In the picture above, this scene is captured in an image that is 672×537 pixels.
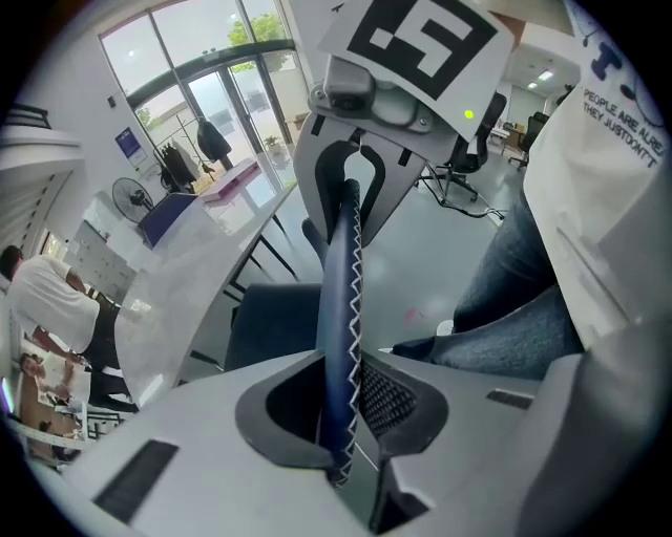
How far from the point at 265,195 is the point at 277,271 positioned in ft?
3.081

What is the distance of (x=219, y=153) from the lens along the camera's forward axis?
2115mm

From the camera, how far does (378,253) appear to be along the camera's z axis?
1190 mm

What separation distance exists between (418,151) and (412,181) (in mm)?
23

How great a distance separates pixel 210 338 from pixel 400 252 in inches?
66.30

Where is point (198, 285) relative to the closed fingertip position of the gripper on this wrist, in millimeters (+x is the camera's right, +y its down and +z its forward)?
(-278, -23, 146)

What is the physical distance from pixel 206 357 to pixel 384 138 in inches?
53.01

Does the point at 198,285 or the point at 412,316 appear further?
the point at 412,316

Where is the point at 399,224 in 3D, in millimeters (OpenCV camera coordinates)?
(558, -398, 1304)

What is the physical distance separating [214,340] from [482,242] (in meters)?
2.334

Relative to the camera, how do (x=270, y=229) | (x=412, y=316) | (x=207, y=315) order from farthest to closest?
(x=270, y=229)
(x=412, y=316)
(x=207, y=315)

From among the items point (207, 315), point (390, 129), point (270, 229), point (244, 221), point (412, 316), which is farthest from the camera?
point (270, 229)

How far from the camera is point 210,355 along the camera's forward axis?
0.967m

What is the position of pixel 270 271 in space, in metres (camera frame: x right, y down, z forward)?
(-0.556, 0.007, 1.293)

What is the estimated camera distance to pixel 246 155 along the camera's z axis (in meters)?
2.876

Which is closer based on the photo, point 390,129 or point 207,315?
point 390,129

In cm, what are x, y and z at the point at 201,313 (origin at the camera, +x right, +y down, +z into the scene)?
(-23.1, 7.4, 21.9)

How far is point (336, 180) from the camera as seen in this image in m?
0.143

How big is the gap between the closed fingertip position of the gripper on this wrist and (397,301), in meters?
0.953

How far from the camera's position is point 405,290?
0.995 meters

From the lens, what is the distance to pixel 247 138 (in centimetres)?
264.4

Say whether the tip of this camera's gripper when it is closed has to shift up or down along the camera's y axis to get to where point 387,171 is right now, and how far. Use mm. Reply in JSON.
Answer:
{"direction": "up", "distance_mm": 126}

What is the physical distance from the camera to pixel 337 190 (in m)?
0.146

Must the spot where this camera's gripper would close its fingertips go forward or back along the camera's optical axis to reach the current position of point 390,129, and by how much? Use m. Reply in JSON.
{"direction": "back", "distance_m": 0.024}

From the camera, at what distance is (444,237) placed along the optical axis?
3.728 ft

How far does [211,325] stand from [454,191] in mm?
2718

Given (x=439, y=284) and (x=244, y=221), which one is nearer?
(x=244, y=221)
